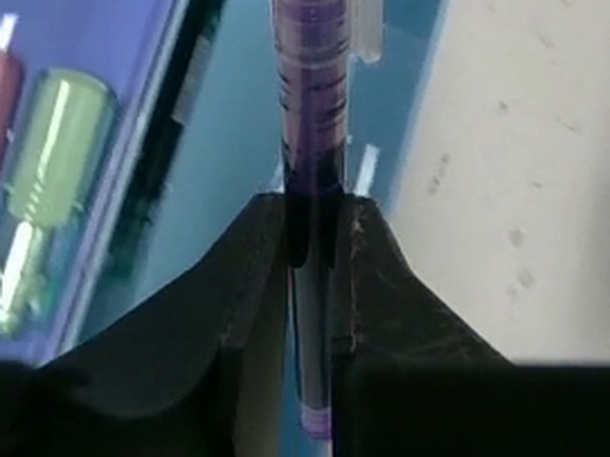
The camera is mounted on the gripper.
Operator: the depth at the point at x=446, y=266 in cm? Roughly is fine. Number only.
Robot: 33
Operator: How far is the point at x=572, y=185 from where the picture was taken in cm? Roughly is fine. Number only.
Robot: 34
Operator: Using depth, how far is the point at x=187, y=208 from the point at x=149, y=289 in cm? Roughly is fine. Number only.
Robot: 3
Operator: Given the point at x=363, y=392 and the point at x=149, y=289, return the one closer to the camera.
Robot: point at x=363, y=392
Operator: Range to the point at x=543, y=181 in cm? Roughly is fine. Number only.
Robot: 34
